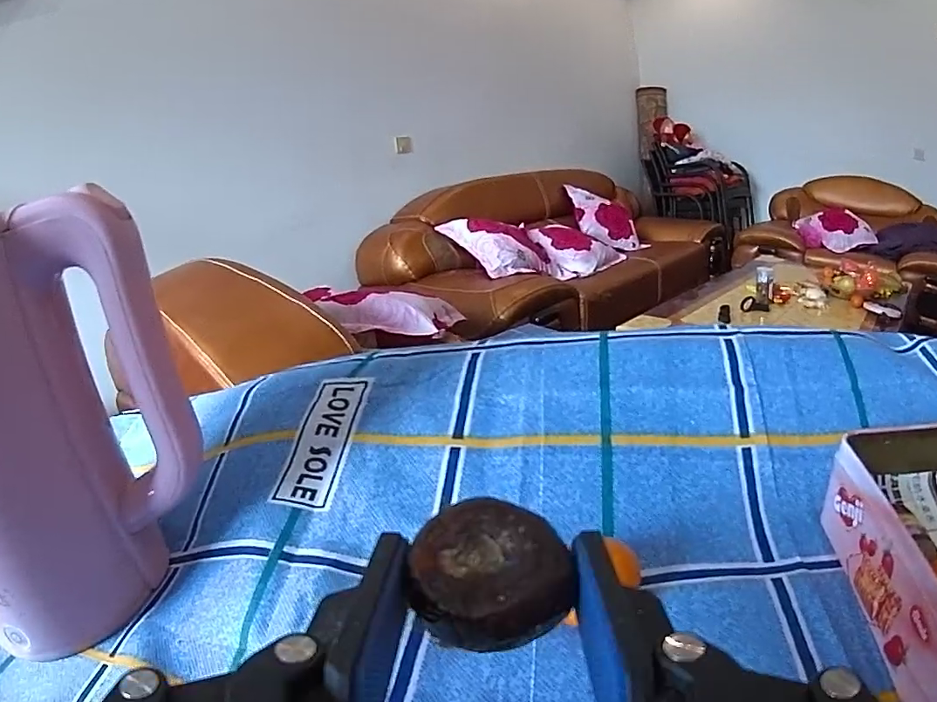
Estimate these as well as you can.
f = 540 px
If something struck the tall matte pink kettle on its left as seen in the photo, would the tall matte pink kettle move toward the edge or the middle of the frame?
the middle
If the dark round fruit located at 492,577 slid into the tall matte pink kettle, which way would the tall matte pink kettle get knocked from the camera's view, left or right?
left
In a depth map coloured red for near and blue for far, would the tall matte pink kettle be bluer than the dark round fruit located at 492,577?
yes
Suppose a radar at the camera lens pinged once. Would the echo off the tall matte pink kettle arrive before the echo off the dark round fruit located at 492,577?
no
